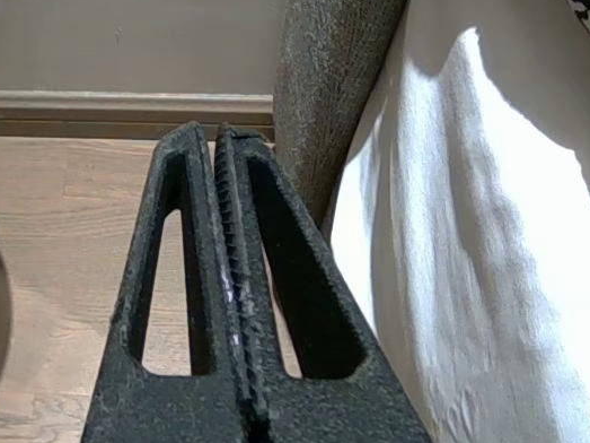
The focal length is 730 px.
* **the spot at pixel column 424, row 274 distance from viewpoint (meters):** 0.398
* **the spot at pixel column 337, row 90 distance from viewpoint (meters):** 0.450
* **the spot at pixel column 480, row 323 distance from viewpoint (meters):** 0.354
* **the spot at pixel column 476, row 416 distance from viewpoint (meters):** 0.358
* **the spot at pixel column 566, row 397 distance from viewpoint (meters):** 0.295
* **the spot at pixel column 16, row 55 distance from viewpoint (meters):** 0.983
